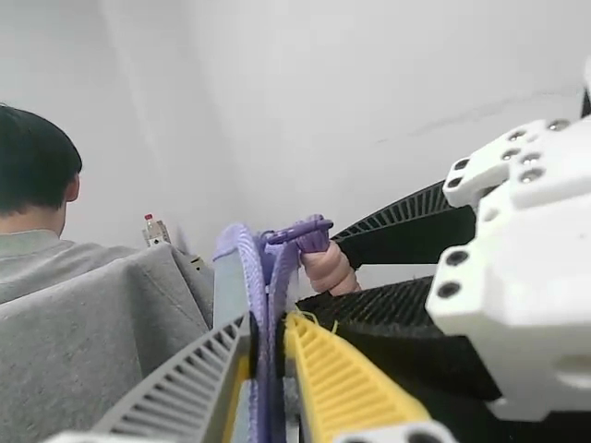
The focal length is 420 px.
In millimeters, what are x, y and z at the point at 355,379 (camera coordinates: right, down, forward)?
(14, 33, 87)

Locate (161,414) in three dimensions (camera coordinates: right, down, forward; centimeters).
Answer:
(-2.4, 3.8, 8.0)

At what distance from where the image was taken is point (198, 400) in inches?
3.36

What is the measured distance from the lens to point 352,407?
0.080 metres

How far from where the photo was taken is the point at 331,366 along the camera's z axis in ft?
0.310

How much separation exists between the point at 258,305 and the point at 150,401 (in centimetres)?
5.6

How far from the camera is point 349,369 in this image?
3.55 inches

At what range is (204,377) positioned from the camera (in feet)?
0.304

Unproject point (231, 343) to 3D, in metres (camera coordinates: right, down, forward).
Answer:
(-0.014, 0.033, 0.108)

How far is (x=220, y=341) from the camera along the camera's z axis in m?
0.110

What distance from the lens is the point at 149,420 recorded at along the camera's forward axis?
78 millimetres

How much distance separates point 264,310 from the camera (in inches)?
5.24

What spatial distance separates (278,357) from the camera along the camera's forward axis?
0.126m
